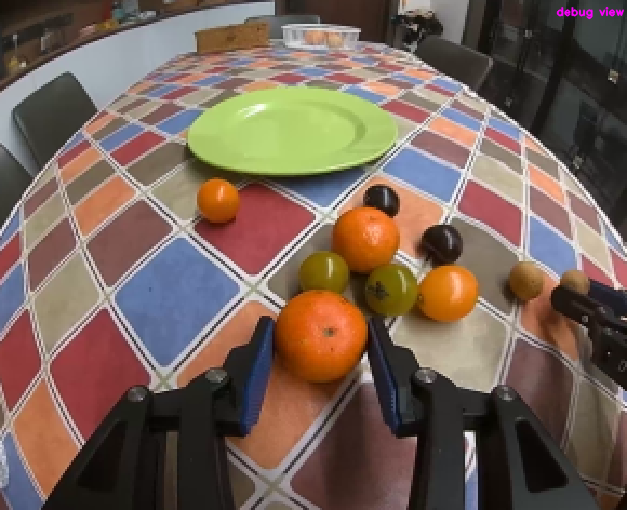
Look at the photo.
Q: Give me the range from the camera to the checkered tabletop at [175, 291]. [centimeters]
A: about 15.5 cm
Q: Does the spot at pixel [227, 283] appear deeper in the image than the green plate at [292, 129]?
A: no
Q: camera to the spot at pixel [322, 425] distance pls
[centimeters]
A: about 11.1 cm
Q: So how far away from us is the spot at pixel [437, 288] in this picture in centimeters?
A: about 13.3 cm
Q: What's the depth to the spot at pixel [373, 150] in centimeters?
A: about 22.6 cm
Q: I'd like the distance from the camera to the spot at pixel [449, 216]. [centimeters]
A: about 20.4 cm
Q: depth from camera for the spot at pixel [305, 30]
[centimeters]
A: about 60.8 cm
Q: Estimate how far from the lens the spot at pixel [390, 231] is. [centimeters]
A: about 15.0 cm
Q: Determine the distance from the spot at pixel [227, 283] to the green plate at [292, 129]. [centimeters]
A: about 19.5 cm
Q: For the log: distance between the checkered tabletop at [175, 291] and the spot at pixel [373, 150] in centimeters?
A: about 19.2 cm
